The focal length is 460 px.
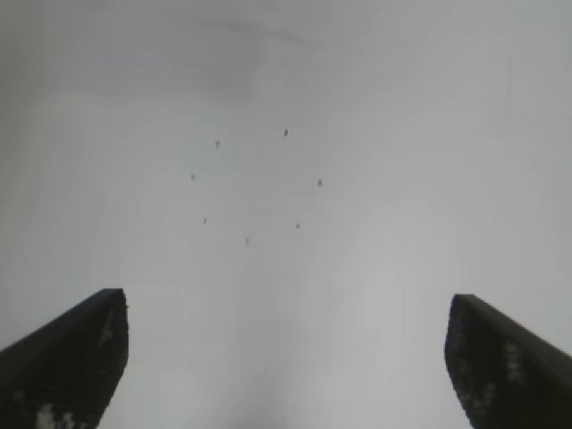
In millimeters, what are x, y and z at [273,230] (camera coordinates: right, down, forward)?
(-11, 17, 313)

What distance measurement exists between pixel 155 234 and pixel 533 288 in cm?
26.4

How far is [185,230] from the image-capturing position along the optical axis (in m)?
0.312

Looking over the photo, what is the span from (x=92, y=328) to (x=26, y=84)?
252 mm

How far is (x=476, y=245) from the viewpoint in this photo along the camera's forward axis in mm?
317

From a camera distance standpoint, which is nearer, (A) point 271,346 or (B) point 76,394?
(B) point 76,394

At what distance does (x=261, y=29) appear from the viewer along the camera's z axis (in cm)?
29.2

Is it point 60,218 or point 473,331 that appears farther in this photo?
point 60,218

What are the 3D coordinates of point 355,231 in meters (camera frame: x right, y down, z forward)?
(0.046, 0.018, 0.314)

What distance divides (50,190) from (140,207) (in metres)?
0.059

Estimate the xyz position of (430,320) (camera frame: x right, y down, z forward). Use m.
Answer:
(0.100, 0.082, 0.325)

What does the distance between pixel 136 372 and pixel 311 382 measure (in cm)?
12.4

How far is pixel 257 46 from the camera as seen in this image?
29.3cm

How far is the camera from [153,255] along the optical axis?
1.030ft

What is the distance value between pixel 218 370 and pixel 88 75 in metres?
0.217

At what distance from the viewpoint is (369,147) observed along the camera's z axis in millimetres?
305

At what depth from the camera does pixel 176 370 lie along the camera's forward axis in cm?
32.7

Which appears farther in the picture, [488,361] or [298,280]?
[298,280]

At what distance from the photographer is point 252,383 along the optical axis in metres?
0.330

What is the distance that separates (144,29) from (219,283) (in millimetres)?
173

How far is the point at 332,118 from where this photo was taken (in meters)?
0.302
